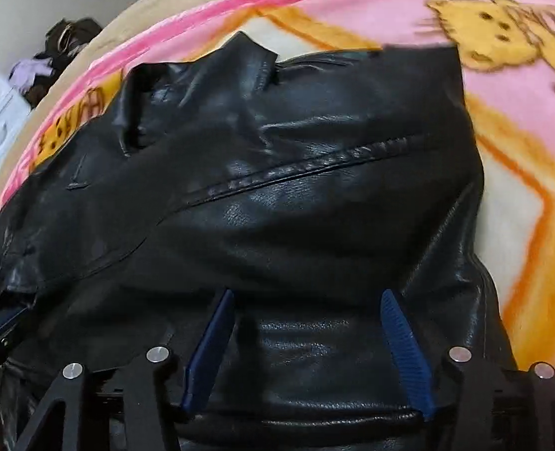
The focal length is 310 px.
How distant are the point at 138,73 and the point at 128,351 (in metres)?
0.271

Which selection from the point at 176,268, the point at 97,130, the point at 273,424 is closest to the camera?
the point at 273,424

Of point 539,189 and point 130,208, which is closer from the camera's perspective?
point 539,189

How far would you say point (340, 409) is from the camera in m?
0.092

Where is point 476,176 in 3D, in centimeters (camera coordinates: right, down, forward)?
(8.5, -2.1, 11.0)

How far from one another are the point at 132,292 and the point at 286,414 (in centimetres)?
9.6

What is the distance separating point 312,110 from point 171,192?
0.264 feet

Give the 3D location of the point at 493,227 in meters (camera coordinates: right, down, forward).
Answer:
(0.102, 0.001, 0.119)

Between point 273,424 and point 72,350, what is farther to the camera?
point 72,350

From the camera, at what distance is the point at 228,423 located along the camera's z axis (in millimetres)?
102

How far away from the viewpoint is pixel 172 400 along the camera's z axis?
2.45 inches

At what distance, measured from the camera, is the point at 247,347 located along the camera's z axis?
0.119 meters

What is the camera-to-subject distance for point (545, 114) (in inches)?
5.07

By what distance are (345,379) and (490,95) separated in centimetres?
19.1

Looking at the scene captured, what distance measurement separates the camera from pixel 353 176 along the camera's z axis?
11.3cm

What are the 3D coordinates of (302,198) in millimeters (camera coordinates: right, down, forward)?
(9, -10, 115)

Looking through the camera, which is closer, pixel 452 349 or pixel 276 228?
pixel 452 349

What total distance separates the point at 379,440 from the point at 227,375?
6.5cm

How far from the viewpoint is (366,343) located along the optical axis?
0.107m

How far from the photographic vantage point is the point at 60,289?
17.7 centimetres

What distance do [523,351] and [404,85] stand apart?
0.129 metres

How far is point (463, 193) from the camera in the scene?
109 mm

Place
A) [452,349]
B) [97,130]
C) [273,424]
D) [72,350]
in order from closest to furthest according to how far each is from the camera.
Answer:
[452,349] → [273,424] → [72,350] → [97,130]
